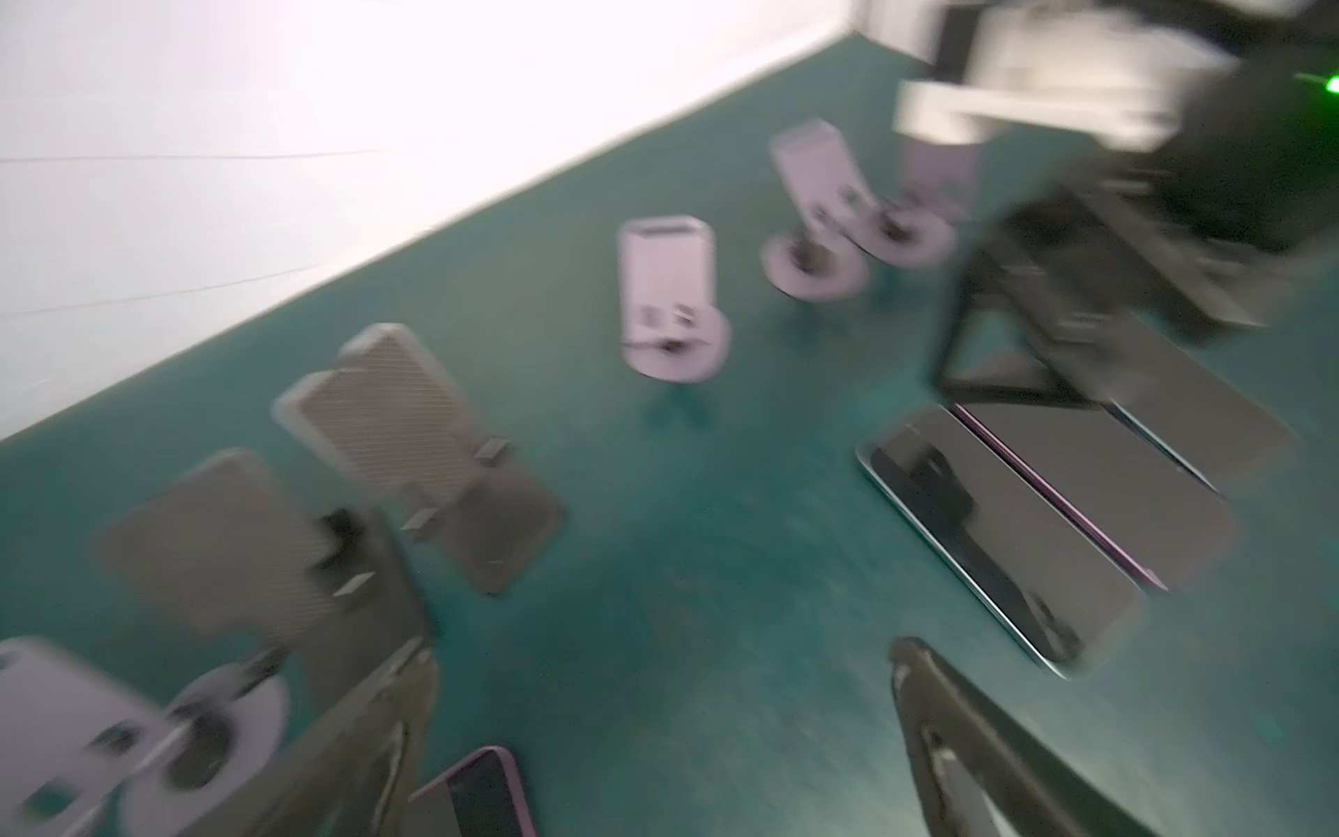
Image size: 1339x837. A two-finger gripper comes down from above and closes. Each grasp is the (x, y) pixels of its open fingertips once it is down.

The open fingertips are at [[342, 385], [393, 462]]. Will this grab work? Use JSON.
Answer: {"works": true}

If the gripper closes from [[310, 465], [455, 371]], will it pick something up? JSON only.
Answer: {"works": true}

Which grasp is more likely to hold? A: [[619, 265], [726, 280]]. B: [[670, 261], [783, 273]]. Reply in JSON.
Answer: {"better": "A", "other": "finger_hits_object"}

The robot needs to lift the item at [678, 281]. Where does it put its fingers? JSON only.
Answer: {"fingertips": [[615, 281], [723, 274]]}

